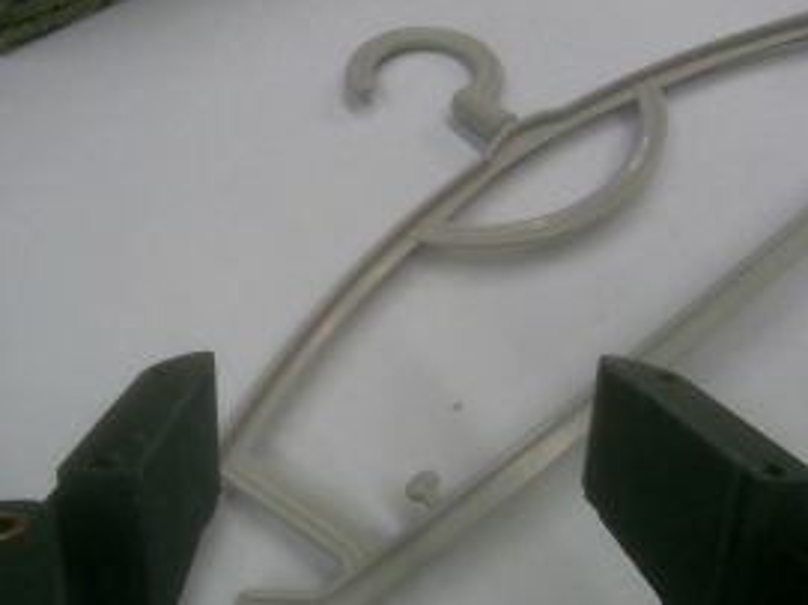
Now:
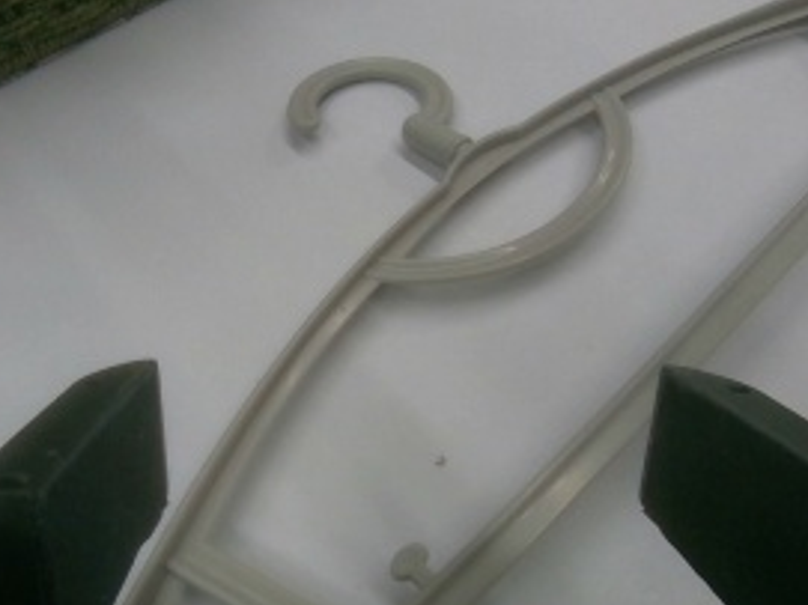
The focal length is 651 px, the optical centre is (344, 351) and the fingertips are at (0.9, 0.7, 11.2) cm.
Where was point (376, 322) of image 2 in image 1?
[411, 277]
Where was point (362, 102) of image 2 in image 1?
[417, 70]
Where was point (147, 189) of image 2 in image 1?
[209, 135]
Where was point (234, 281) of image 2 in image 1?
[284, 229]
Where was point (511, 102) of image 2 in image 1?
[560, 81]
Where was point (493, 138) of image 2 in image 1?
[536, 117]
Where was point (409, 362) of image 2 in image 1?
[438, 316]
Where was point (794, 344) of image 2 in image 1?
[789, 333]
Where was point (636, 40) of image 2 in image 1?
[685, 32]
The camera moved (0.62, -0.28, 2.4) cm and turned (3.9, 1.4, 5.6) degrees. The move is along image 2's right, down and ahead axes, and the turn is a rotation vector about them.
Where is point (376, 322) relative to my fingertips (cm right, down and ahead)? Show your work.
Same point in image 1: (411, 277)
Lens distortion: small, but there's too little parallax to triangulate reliably
Estimated depth ≈ 20.8 cm
Right of the camera = (x - centre x) * depth / focal length = (376 - 344) * 20.8 / 651 = 1.0 cm
Down from the camera = (y - centre y) * depth / focal length = (322 - 351) * 20.8 / 651 = -0.9 cm
Offset = (right, down, depth) - fingertips = (1.0, -0.9, 20.8) - (0.9, 0.7, 11.2) = (0.1, -1.6, 9.6) cm
Between the fingers? no
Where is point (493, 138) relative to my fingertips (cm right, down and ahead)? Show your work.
Same point in image 1: (536, 117)
Lens distortion: small
Without the rotation = (536, 117) rotated by (-3.9, -1.4, -5.6) degrees = (494, 151)
Disparity in y = 151 - 138 = 13 px
Pixels from centre = 151 - 351 = -200 px
Depth = (focal length * move down - pixels from centre * move ahead) / disparity = (651 * (-0.28) - (-200) * 2.4) / 13 = (-182.28 - (-480)) / 13 = 297.72 / 13 = 22.9 cm
Right of the camera = (x - centre x) * depth / focal length = (493 - 344) * 22.9 / 651 = 5.2 cm
Down from the camera = (y - centre y) * depth / focal length = (138 - 351) * 22.9 / 651 = -7.5 cm
Offset = (right, down, depth) - fingertips = (5.2, -7.5, 22.9) - (0.9, 0.7, 11.2) = (4.3, -8.2, 11.7) cm
Between the fingers? no
